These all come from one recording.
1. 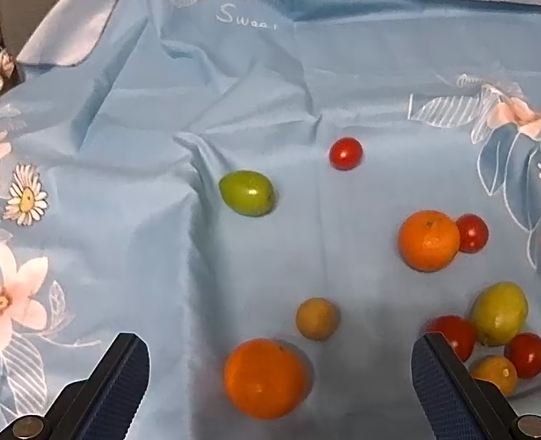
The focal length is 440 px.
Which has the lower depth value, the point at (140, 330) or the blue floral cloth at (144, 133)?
The point at (140, 330).
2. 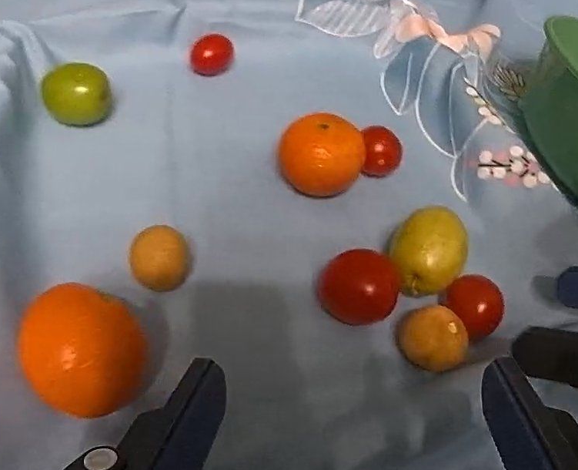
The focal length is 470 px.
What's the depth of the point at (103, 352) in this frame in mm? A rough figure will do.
Approximately 135 mm.
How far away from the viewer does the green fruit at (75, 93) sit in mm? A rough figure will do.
Approximately 223 mm.
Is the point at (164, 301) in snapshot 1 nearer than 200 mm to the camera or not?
Nope.
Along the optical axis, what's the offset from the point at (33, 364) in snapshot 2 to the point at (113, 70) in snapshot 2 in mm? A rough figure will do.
Approximately 145 mm.
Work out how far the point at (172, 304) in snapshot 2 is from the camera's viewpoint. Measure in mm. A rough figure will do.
Approximately 186 mm.
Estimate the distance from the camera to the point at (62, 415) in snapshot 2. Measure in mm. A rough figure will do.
Approximately 143 mm.
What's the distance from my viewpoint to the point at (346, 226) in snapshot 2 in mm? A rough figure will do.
Approximately 228 mm.
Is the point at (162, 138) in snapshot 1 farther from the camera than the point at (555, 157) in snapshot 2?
Yep.
